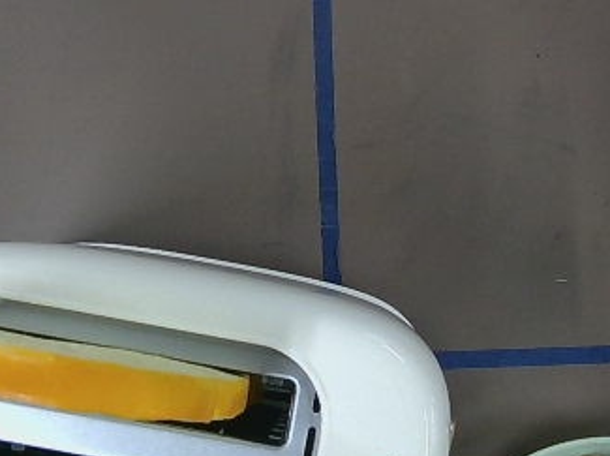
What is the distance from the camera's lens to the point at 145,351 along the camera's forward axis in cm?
32.8

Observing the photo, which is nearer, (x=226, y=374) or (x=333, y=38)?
(x=226, y=374)

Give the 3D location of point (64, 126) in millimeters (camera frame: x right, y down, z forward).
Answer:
(-131, -55, 488)

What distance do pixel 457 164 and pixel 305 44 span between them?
10.5 cm

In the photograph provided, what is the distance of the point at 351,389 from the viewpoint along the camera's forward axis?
31.8 centimetres

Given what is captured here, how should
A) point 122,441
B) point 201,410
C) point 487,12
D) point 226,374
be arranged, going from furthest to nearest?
point 487,12 > point 122,441 > point 226,374 > point 201,410

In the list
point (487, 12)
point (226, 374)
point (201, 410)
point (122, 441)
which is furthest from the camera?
point (487, 12)

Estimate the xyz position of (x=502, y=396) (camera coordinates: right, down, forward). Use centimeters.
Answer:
(11.0, 9.4, 47.8)

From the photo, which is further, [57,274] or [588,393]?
[588,393]

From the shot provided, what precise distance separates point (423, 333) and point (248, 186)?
126 mm

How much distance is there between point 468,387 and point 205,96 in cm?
21.6

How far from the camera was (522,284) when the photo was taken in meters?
0.476

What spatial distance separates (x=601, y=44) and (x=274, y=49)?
0.176 meters

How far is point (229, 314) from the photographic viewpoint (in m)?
0.323

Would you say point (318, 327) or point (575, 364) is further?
point (575, 364)

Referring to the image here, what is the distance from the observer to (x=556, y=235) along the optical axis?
475 millimetres

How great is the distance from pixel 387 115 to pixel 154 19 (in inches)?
5.34

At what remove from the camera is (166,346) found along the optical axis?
1.074 ft

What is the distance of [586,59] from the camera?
473mm

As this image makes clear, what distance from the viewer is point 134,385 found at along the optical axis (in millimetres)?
245

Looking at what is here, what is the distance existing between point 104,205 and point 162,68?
0.081m

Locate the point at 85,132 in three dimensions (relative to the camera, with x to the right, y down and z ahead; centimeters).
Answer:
(-11.9, -5.2, 48.7)

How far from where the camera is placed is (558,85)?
18.64 inches
